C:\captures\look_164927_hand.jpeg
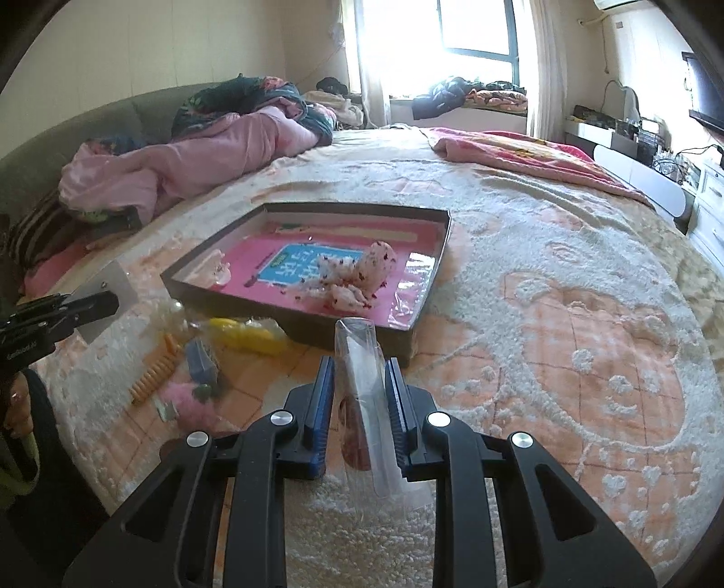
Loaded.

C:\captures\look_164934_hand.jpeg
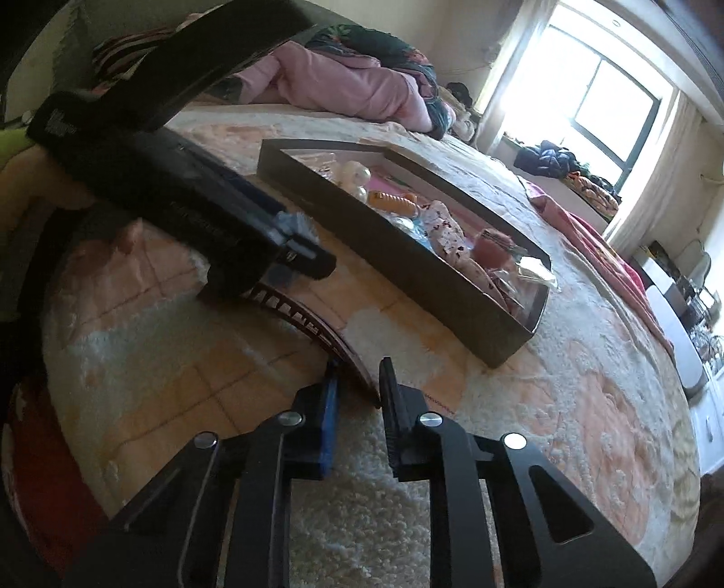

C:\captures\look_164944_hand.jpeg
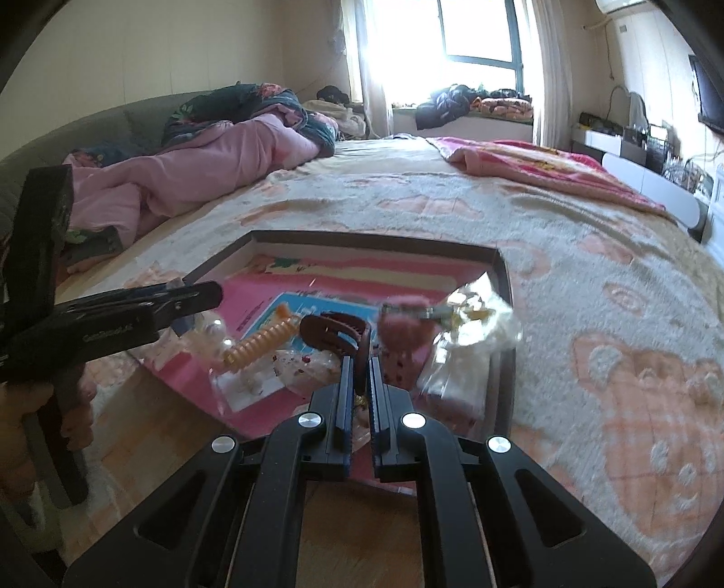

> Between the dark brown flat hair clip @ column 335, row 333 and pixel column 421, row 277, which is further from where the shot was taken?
That would be pixel column 421, row 277.
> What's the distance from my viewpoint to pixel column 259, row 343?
The camera is 18.1 centimetres from pixel column 259, row 343.
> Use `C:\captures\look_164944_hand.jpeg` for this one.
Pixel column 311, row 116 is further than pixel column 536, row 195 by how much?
I'd say 60.0 centimetres.
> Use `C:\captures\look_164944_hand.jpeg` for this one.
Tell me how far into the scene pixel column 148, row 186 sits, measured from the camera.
It's about 54.7 centimetres away.
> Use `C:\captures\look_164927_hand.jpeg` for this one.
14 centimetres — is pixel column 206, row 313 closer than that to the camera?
no
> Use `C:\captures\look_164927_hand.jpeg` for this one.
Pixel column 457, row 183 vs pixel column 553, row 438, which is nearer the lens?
Pixel column 553, row 438 is nearer.
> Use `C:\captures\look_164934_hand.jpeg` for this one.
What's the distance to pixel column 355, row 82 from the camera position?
Roughly 67.6 centimetres from the viewpoint.
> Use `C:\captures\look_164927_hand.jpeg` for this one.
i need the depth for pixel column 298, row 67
212.6 centimetres or so.
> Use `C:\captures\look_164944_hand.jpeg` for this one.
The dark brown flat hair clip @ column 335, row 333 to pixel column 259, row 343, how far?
They're about 6.6 centimetres apart.
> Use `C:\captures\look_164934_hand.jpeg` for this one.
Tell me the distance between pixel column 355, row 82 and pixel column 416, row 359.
Approximately 87.9 centimetres.
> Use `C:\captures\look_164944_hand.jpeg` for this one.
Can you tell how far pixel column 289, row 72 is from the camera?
Estimated at 212.4 centimetres.
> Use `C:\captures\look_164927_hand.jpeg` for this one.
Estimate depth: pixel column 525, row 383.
It's about 16.9 centimetres away.
